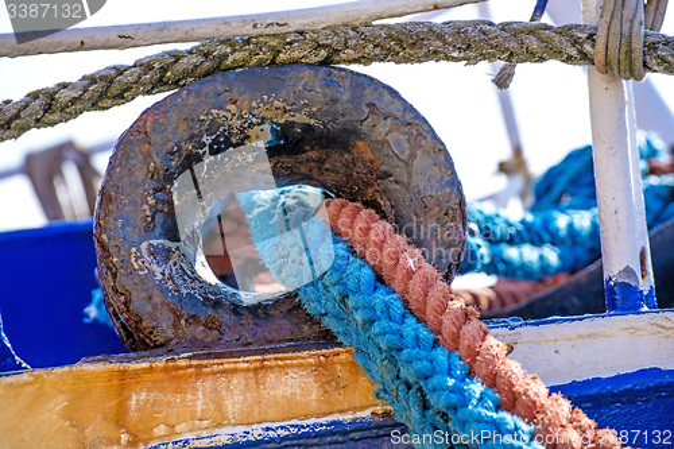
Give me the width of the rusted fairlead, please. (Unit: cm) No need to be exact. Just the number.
35
